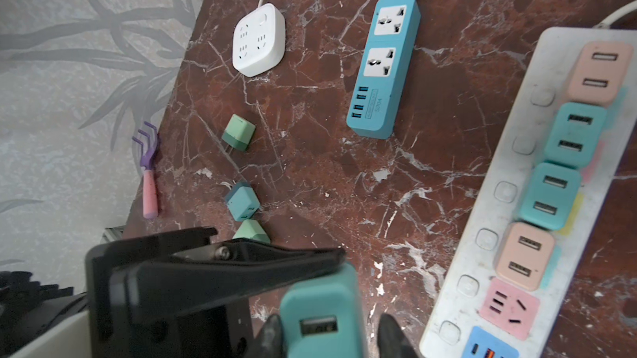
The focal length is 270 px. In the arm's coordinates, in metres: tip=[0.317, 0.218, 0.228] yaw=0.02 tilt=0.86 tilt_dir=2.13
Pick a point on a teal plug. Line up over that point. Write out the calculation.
Teal plug: at (320, 309)
Spot straight below the gripper: (323, 326)
Error right in the image: about 0.005 m
Error up in the image: about 0.007 m
Image right, in the arm's axes = (cos(yaw), sin(yaw)) = (cos(0.02), sin(0.02)) = (1.000, 0.020)
Image up, in the arm's axes = (-sin(yaw), cos(yaw)) = (-0.020, 1.000)
Move = error right * image right + error up * image up = 0.005 * (1.000, 0.020) + 0.007 * (-0.020, 1.000) = (0.005, 0.007) m
New position = tip + move = (0.317, 0.218) + (0.005, 0.007) = (0.322, 0.225) m
Length of the move = sqrt(0.005^2 + 0.007^2) = 0.009 m
Lined up before the move (within 0.02 m)? 0.009 < 0.02, so yes
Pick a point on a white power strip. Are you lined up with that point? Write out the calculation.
White power strip: at (453, 318)
Spot straight below the gripper: (323, 326)
Error right in the image: about 0.019 m
Error up in the image: about -0.034 m, after correcting for the viewing angle (in raw pixels, the point is above the landing spot)
Image right, in the arm's axes = (cos(yaw), sin(yaw)) = (cos(0.02), sin(0.02)) = (1.000, 0.020)
Image up, in the arm's axes = (-sin(yaw), cos(yaw)) = (-0.020, 1.000)
Move = error right * image right + error up * image up = 0.019 * (1.000, 0.020) + (-0.034) * (-0.020, 1.000) = (0.020, -0.034) m
New position = tip + move = (0.317, 0.218) + (0.020, -0.034) = (0.337, 0.184) m
Length of the move = sqrt(0.020^2 + (-0.034)^2) = 0.039 m
Lined up (within 0.02 m)? 0.039 >= 0.02, so no
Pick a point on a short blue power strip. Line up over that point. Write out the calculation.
Short blue power strip: at (372, 111)
Spot straight below the gripper: (323, 326)
Error right in the image: about -0.045 m, after correcting for the viewing angle (in raw pixels, the point is right of the landing spot)
Error up in the image: about 0.168 m
Image right, in the arm's axes = (cos(yaw), sin(yaw)) = (cos(0.02), sin(0.02)) = (1.000, 0.020)
Image up, in the arm's axes = (-sin(yaw), cos(yaw)) = (-0.020, 1.000)
Move = error right * image right + error up * image up = -0.045 * (1.000, 0.020) + 0.168 * (-0.020, 1.000) = (-0.048, 0.167) m
New position = tip + move = (0.317, 0.218) + (-0.048, 0.167) = (0.269, 0.385) m
Length of the move = sqrt((-0.048)^2 + 0.167^2) = 0.174 m
Lined up before the move (within 0.02 m)? 0.174 >= 0.02, so no
